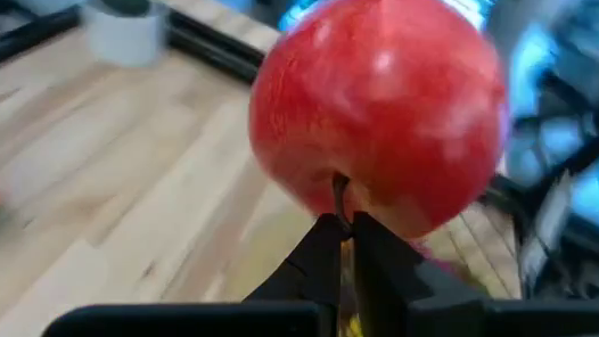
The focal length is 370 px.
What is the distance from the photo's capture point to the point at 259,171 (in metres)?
0.47

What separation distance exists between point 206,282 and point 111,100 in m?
0.27

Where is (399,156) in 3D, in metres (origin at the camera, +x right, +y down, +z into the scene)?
(0.026, -0.003, 0.096)

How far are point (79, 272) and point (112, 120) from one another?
198mm

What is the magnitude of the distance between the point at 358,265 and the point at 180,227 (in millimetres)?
338

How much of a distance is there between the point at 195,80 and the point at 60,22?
0.20 metres

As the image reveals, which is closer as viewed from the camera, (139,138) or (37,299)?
(37,299)

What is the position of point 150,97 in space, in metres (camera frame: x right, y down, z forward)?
(-0.200, -0.096, 0.499)

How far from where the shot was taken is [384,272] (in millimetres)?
69

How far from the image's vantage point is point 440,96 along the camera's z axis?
9.1cm

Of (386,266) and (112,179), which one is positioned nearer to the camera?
(386,266)

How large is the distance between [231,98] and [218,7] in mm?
254

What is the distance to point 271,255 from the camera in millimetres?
401

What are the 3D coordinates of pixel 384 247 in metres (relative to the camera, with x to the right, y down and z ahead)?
(0.019, 0.017, 0.080)

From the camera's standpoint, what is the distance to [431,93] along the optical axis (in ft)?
0.30

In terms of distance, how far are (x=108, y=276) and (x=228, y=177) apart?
16.9 centimetres

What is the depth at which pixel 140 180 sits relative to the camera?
0.41 metres

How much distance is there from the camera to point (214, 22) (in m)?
0.66

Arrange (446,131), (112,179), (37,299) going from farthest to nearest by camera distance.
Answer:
1. (112,179)
2. (37,299)
3. (446,131)

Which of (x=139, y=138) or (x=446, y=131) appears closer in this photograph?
(x=446, y=131)

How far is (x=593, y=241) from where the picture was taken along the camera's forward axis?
0.57 metres

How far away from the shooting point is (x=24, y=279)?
0.32m

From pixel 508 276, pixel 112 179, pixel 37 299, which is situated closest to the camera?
pixel 37 299
